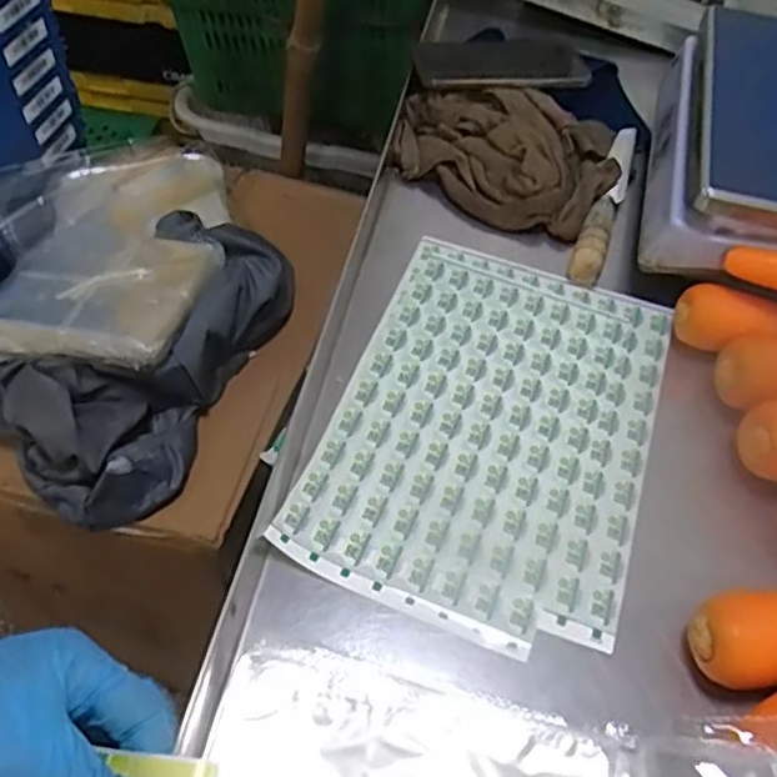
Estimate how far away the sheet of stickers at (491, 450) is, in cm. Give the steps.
Edges: (544, 271), (429, 624)
Actual size across the line of sight: about 26.2 cm
Apparent size = sqrt((544 - 429)^2 + (624 - 271)^2) = 371 px
Focal length: about 760 px
Depth = focal length * actual size / apparent size = 760 * 26.2 / 371 = 53.7 cm
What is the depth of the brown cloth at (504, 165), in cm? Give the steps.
Edges: (404, 101), (596, 201)
Actual size across the line of sight: about 19.4 cm
Apparent size = sqrt((596 - 404)^2 + (201 - 101)^2) = 216 px
Depth = focal length * actual size / apparent size = 760 * 19.4 / 216 = 68.3 cm
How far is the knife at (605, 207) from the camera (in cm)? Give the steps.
Edges: (629, 128), (580, 285)
Actual size across the line of sight: about 14.5 cm
Apparent size = sqrt((629 - 580)^2 + (285 - 128)^2) = 164 px
Depth = focal length * actual size / apparent size = 760 * 14.5 / 164 = 67.2 cm
